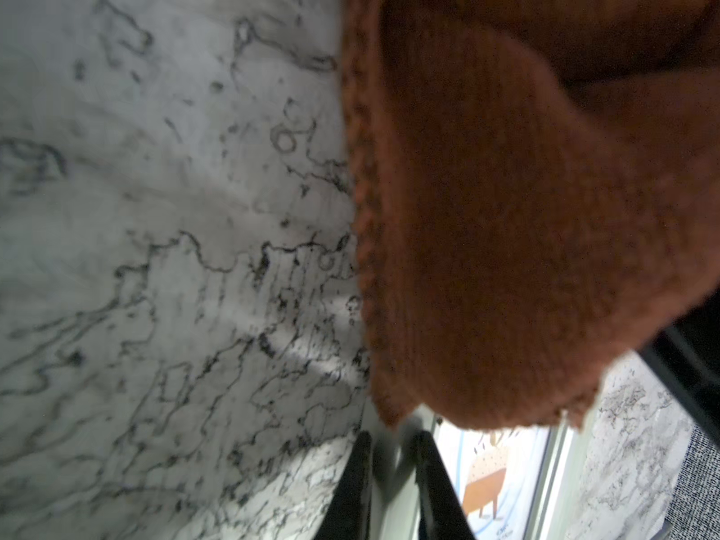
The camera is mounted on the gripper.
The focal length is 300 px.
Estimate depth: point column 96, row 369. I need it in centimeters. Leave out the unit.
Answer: 6
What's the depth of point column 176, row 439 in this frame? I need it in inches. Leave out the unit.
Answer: 3
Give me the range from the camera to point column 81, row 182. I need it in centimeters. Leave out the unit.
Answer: 6
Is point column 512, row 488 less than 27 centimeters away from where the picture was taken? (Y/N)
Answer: Y.
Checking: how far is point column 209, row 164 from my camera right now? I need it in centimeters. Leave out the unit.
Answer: 7
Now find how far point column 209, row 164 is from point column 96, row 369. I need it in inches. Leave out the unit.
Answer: 2
